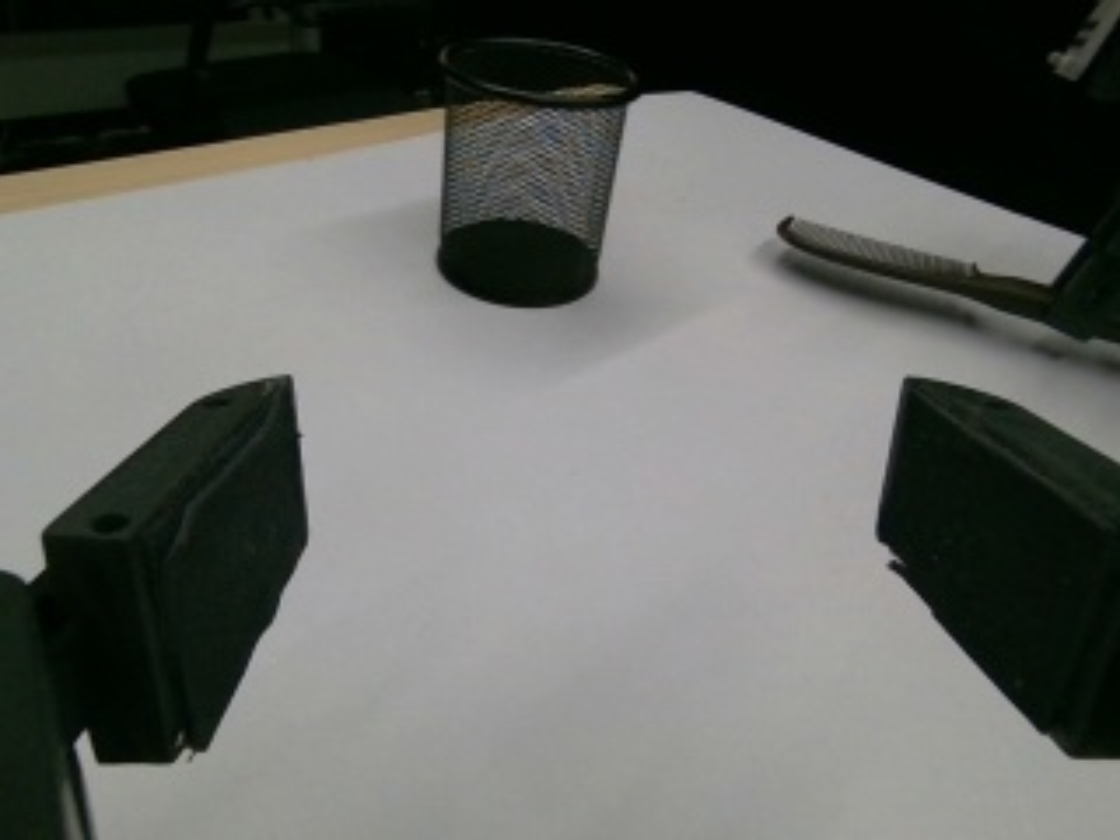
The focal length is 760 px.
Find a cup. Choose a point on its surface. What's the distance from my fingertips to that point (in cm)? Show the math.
Where the fingertips would meet: pixel (612, 433), depth ≈ 11.2 cm
Cup: pixel (533, 166), depth ≈ 32.1 cm
Forward = object depth - fingertip depth = 32.1 - 11.2 = 20.9 cm
Right of the fingertips ≈ -1.5 cm
Down from the fingertips ≈ -10.9 cm
Straight-line distance = sqrt(forward^2 + right^2 + down^2) = sqrt(20.9^2 + (-1.5)^2 + (-10.9)^2) = 23.6 cm
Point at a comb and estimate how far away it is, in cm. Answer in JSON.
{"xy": [887, 260], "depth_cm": 40.8}
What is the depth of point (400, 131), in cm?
57.9
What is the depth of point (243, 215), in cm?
40.3
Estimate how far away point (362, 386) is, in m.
0.302
